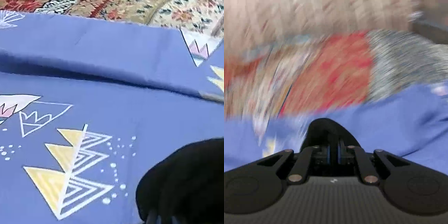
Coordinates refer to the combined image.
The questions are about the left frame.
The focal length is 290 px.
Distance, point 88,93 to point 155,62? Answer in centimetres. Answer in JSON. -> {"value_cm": 12.9}
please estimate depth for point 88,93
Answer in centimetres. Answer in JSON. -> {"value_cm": 44.5}
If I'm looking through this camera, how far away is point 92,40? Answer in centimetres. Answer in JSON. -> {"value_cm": 52.7}
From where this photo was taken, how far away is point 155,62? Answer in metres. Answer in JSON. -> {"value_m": 0.484}
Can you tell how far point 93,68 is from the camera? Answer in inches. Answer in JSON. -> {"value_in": 18.9}
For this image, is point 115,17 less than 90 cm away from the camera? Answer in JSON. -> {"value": true}
